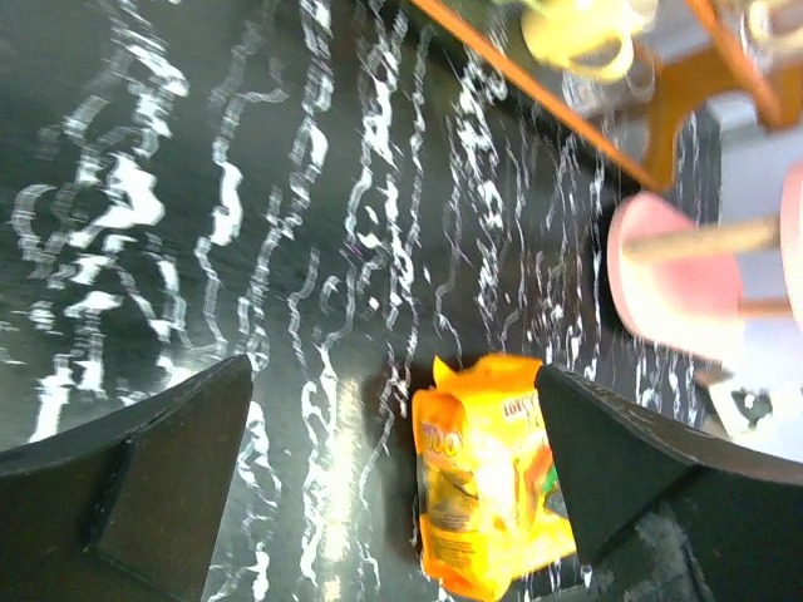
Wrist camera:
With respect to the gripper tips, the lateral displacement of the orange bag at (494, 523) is 6.8 cm right.
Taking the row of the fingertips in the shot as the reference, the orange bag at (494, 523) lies below it.
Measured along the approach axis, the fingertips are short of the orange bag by 2.6 cm.
